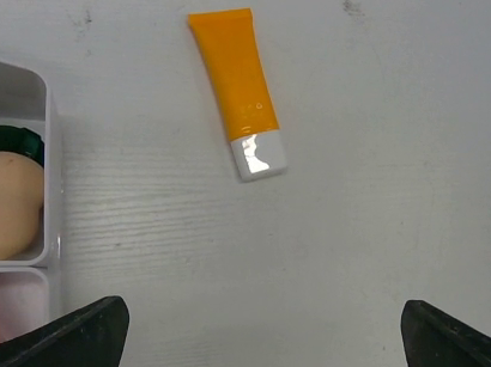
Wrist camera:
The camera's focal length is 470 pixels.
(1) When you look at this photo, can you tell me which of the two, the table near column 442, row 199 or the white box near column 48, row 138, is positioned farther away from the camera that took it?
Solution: The table
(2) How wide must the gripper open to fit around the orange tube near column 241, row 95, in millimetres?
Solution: Approximately 35 millimetres
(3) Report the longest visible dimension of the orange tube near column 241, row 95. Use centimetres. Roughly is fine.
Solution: Approximately 12 centimetres
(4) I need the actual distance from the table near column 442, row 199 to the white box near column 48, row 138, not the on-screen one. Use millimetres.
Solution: Approximately 290 millimetres
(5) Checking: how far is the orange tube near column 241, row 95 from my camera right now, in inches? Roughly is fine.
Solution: Approximately 12 inches
